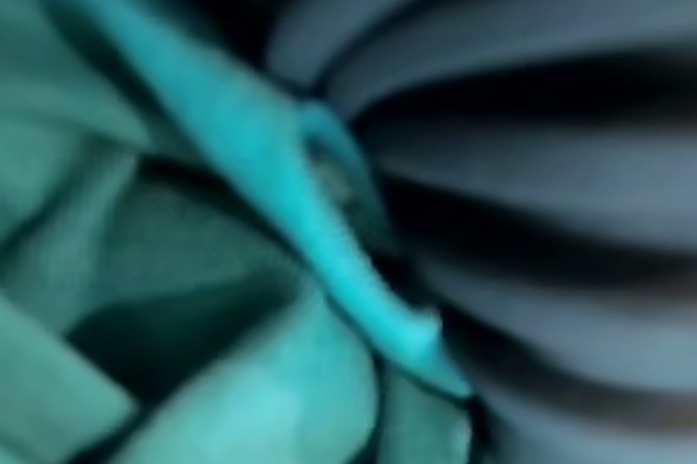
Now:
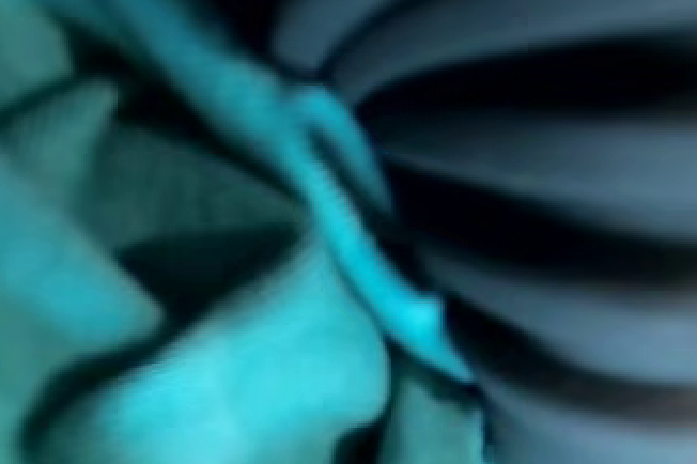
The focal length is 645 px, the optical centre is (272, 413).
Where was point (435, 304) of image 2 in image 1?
moved
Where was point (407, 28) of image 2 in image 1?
on the gripper
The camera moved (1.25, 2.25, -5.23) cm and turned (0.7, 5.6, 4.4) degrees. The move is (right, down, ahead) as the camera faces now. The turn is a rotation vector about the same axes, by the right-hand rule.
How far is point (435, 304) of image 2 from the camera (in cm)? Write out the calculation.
Match in image 1: it moved, so can't triangulate
Depth ≈ 8.6 cm
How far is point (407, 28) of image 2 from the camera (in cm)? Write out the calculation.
Match in image 1: it moves with the camera, so can't triangulate
Depth ≈ 6.8 cm
